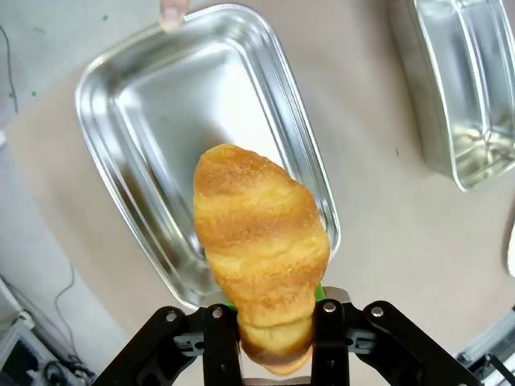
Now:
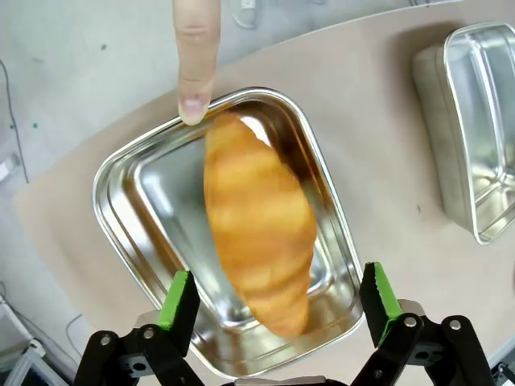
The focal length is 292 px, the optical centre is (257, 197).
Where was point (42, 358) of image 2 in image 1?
[31, 330]
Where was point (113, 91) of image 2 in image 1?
hidden
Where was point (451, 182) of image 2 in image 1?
[429, 125]
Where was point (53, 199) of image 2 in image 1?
[42, 124]
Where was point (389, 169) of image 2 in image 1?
[366, 108]
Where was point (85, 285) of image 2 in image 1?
[64, 211]
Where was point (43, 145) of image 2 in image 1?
hidden
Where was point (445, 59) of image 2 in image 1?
[415, 0]
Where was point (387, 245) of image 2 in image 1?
[365, 188]
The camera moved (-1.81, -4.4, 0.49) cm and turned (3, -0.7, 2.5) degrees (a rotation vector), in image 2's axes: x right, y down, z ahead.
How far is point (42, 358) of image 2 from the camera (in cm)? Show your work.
Same point in image 1: (31, 330)
Lens distortion: too large to triangulate
Depth by eye ≈ 118.6 cm
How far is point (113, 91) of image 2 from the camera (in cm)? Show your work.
Same point in image 1: hidden, so can't triangulate
Depth by eye ≈ 95.7 cm
